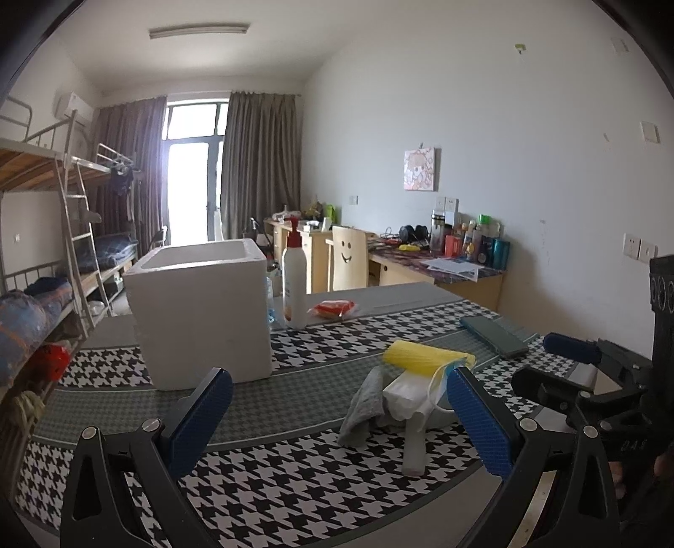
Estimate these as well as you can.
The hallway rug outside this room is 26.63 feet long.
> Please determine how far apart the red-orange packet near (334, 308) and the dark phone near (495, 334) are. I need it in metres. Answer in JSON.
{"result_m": 0.317}
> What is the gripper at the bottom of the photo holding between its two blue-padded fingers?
It isn't holding anything.
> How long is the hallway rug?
The hallway rug is 26.63 feet long.
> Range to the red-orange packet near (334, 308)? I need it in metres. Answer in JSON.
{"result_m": 0.496}
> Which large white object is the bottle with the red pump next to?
The open-topped white box.
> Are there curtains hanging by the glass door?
Yes, there are.
